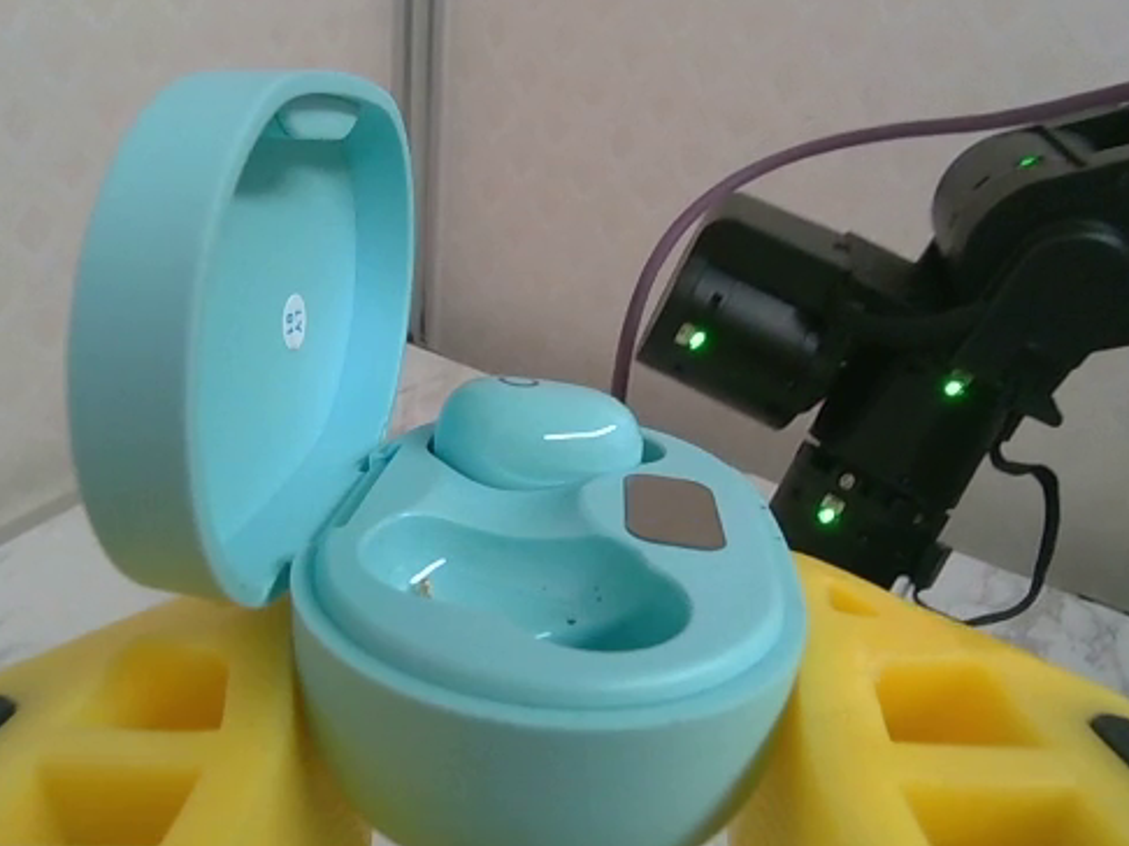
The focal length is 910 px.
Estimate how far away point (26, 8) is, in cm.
53.7
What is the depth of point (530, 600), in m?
0.071
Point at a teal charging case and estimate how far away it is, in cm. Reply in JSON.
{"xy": [523, 682], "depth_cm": 5.3}
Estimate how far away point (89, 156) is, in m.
0.604
